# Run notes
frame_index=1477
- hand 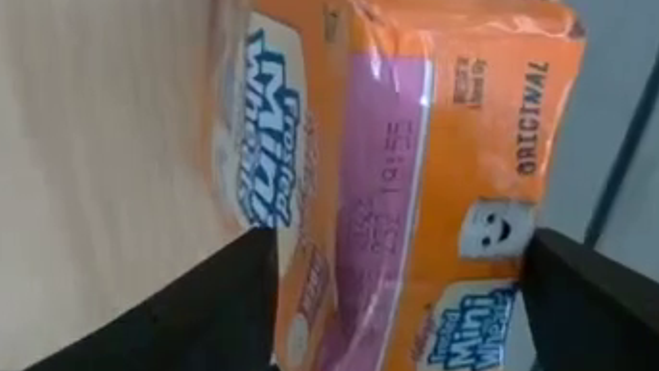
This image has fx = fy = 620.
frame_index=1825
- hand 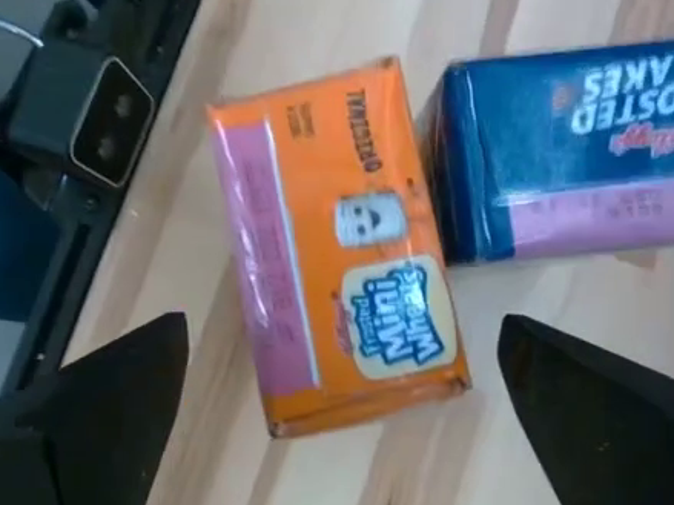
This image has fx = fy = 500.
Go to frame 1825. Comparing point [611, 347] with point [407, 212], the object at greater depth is point [611, 347].
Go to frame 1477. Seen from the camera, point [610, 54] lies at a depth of 154.3 centimetres.
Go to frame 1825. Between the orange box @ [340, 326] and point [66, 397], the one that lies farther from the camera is the orange box @ [340, 326].
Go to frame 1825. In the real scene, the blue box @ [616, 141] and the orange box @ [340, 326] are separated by 6.6 centimetres, point to point.
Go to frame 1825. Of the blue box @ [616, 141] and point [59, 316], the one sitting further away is point [59, 316].
